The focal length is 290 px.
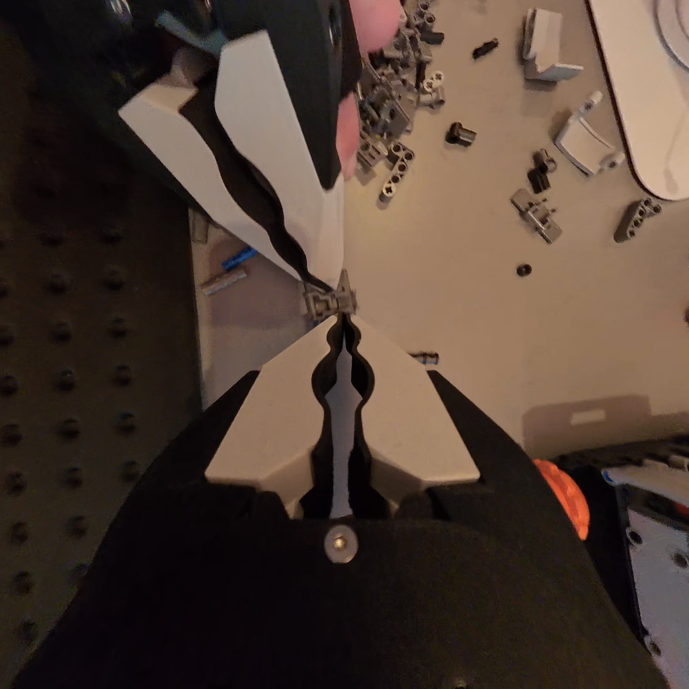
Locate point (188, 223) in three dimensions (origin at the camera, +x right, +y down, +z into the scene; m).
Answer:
(-0.083, -0.065, 0.154)

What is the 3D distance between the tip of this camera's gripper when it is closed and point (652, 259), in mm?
215

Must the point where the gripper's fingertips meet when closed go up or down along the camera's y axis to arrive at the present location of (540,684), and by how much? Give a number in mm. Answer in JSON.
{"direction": "down", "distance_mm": 58}

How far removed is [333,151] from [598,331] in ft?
0.67

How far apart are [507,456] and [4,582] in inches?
8.15

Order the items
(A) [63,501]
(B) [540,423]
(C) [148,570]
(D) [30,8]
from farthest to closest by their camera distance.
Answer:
1. (B) [540,423]
2. (A) [63,501]
3. (D) [30,8]
4. (C) [148,570]

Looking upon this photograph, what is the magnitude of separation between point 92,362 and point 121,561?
114 mm

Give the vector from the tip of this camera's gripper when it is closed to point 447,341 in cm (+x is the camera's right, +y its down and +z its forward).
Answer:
(6.2, 1.3, 2.3)

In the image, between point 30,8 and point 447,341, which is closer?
point 30,8

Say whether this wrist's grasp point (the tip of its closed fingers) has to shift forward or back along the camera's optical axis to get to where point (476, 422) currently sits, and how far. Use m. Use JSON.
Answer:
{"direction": "back", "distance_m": 0.075}

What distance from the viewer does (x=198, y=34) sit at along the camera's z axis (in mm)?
71

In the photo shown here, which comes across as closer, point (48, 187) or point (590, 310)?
point (48, 187)

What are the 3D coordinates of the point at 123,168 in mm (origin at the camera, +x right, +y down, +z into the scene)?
(-102, -81, 134)

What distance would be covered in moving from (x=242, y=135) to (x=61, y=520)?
0.17 m

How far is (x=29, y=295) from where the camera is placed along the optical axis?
0.419ft

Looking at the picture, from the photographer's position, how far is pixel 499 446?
71 millimetres

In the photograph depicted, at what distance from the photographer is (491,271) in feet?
0.59

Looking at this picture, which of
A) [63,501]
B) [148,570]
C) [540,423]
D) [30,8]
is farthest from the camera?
[540,423]

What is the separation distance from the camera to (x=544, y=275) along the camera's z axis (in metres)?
0.18

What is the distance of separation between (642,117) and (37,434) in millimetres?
388

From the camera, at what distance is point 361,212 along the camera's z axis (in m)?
0.17

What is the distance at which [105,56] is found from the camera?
0.08 m

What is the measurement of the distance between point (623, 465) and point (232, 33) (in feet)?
0.76

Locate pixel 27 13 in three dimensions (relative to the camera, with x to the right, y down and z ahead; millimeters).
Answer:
(-80, -84, 73)

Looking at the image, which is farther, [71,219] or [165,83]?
[71,219]

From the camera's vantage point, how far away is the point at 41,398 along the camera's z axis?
12.8cm

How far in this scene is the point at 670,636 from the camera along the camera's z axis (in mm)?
124
